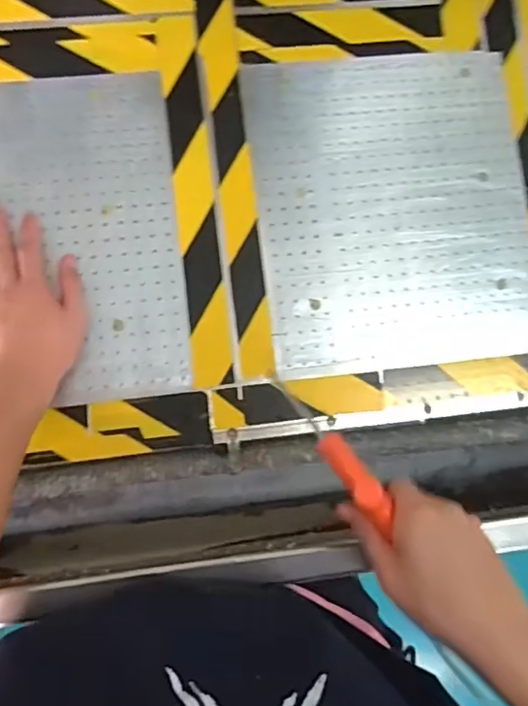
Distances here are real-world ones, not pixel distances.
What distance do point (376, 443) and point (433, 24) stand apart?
0.456 metres

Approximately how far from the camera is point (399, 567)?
15.46 inches

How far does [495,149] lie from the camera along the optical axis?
629 millimetres

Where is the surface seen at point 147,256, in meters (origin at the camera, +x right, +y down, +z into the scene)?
(-0.116, -0.096, 0.567)

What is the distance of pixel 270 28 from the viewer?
614 mm

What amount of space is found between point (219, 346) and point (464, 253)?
0.276 meters

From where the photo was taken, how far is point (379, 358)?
0.585 metres

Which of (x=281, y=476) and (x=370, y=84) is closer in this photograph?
(x=370, y=84)

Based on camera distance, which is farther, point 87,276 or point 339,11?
point 339,11

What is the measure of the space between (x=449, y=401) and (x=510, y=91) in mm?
347

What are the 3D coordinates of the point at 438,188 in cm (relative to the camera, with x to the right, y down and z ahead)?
(18.2, -17.3, 61.9)

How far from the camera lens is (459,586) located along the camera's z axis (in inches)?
14.70

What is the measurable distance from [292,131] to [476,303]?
0.856 ft

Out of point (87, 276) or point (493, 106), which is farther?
point (493, 106)

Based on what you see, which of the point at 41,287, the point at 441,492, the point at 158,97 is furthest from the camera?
the point at 441,492

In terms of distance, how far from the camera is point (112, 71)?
0.580 m

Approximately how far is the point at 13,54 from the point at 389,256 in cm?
43.5

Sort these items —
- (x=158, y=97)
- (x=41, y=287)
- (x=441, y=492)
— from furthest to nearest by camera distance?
(x=441, y=492) > (x=158, y=97) > (x=41, y=287)

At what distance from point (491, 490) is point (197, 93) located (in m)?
0.613

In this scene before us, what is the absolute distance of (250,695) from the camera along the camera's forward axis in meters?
0.308

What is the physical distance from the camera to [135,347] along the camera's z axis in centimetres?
55.6

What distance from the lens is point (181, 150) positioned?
1.898 ft

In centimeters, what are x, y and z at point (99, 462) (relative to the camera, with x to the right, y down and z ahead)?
(-16.3, 10.7, 56.0)
